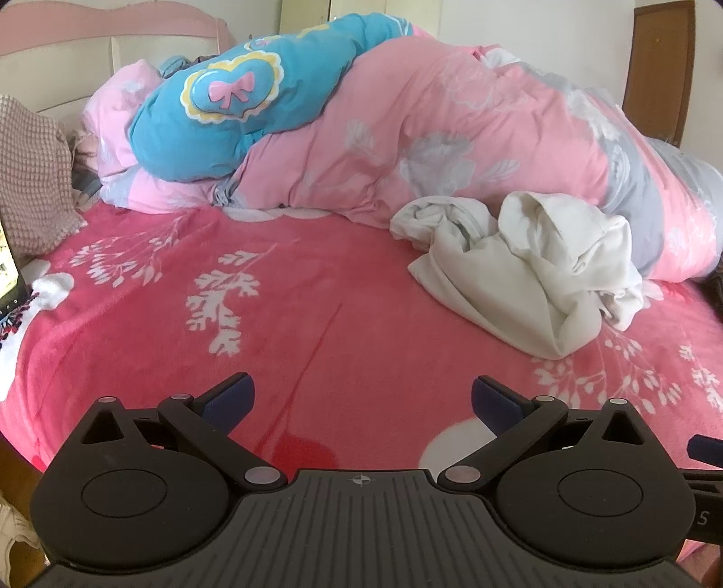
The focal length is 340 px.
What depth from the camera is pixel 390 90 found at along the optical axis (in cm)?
35.5

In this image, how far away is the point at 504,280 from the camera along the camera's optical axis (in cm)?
31.9

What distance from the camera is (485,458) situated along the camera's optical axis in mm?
68

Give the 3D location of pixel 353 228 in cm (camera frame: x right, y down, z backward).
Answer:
(-1.5, -10.4, -47.9)

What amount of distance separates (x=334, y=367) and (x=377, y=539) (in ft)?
0.712

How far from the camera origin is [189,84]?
30.8 cm

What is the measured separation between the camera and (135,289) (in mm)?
301

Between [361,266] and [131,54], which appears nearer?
[361,266]

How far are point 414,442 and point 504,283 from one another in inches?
7.28

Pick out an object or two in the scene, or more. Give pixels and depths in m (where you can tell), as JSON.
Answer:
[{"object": "crumpled white garment", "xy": [528, 267], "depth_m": 0.333}, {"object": "checked cloth", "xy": [32, 180]}, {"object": "phone screen", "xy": [9, 271]}, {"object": "bow", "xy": [219, 91], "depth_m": 0.320}, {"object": "pink floral blanket", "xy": [280, 326], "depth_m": 0.290}]

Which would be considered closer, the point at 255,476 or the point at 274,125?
the point at 255,476

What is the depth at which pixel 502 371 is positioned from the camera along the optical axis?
27.6cm

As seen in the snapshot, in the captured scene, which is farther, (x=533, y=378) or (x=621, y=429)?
(x=533, y=378)

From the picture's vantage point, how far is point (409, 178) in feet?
1.438

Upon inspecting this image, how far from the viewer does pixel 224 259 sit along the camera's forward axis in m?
0.371

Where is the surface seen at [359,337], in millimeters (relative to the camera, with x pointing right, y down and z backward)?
(-4, 31, -293)

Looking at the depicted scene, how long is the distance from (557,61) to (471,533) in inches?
116.86

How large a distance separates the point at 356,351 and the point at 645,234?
1.590ft
